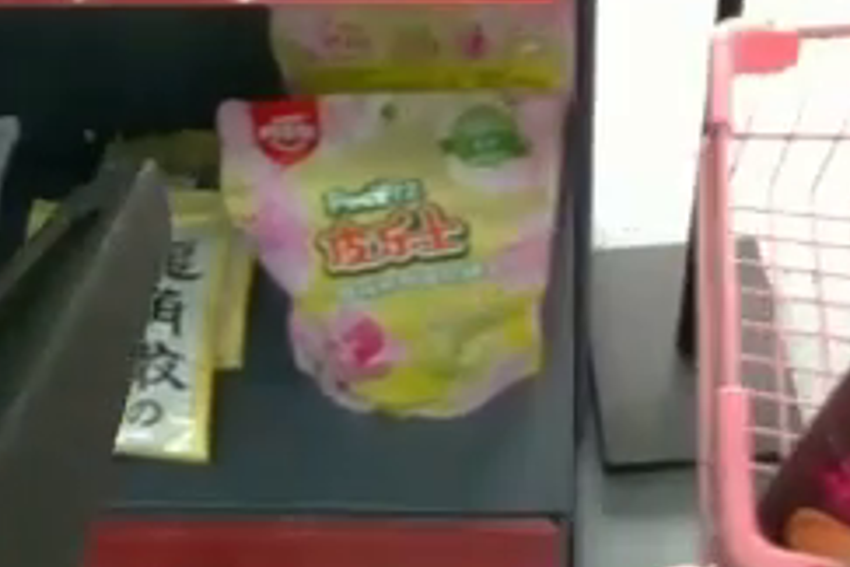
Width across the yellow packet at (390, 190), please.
15.4 cm

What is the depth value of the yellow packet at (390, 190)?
59.1 cm

